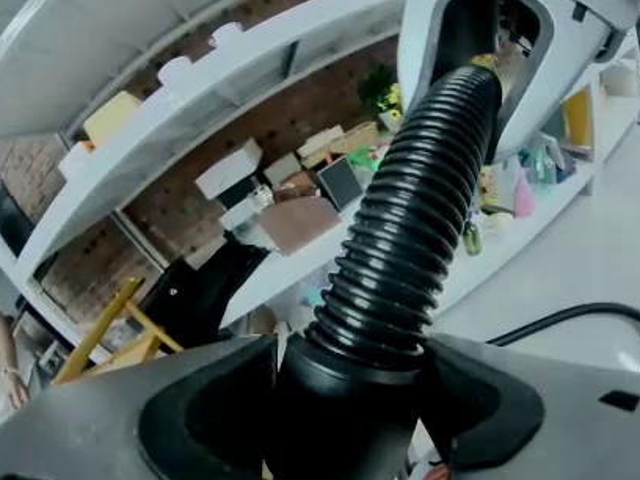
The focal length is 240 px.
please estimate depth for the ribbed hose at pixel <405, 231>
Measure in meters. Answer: 0.09 m
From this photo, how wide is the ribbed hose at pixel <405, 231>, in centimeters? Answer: 4 cm
